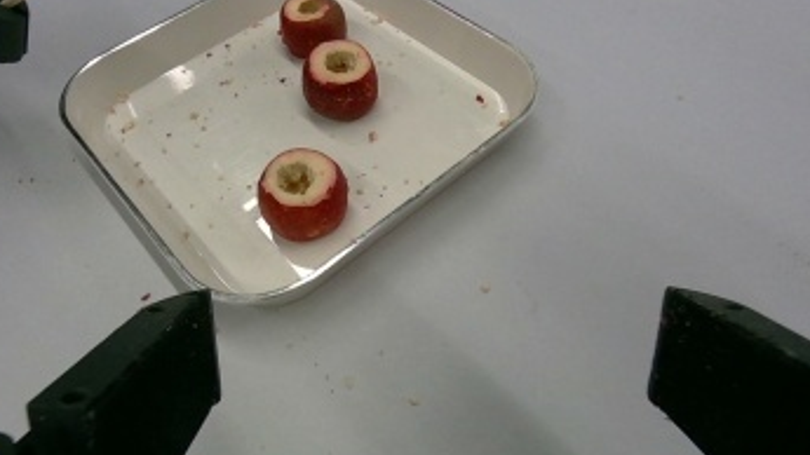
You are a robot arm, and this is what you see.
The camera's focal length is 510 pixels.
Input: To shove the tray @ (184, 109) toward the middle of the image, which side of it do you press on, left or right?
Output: Left
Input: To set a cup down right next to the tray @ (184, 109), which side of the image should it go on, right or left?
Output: Left
